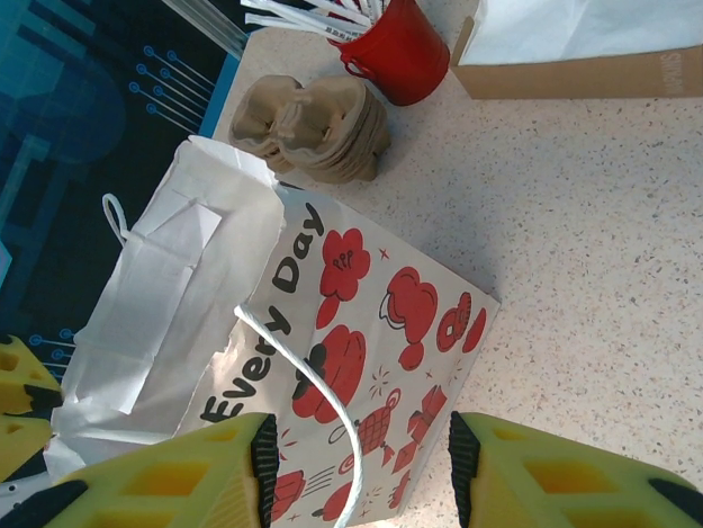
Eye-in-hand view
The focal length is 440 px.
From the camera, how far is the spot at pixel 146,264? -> Approximately 11.4 inches.
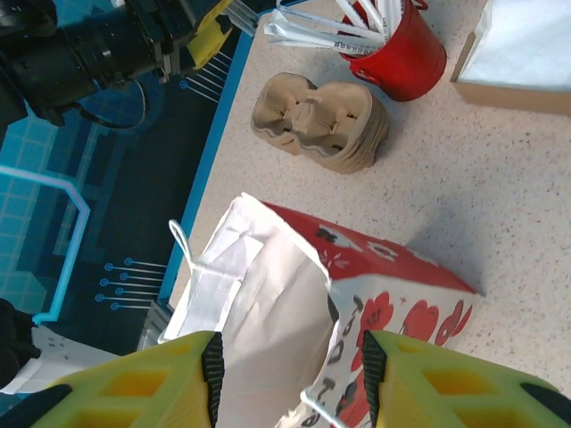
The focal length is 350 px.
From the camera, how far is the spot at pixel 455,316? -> Approximately 12.7 inches.
